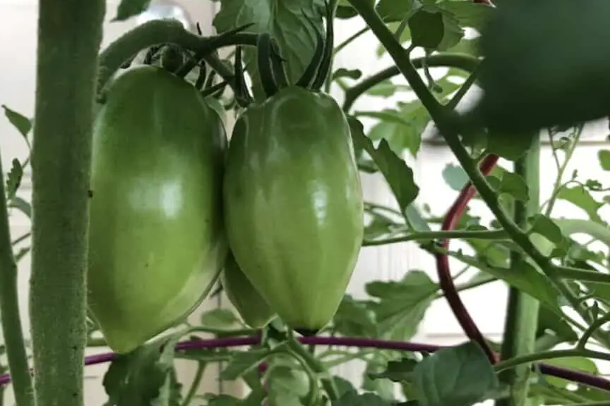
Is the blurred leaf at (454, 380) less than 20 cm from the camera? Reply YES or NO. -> NO
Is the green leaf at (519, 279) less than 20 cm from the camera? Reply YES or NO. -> NO
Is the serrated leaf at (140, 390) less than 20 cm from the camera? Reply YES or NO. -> NO
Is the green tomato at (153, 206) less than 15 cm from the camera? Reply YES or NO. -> NO
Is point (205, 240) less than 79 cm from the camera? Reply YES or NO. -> YES
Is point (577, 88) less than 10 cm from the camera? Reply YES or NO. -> NO
